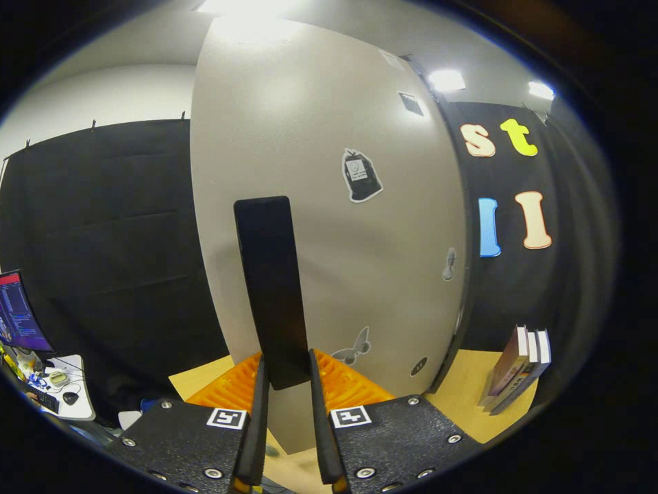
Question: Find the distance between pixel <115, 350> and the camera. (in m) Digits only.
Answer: 0.435

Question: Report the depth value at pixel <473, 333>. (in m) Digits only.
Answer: 0.871

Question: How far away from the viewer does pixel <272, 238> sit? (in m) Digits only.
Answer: 0.118

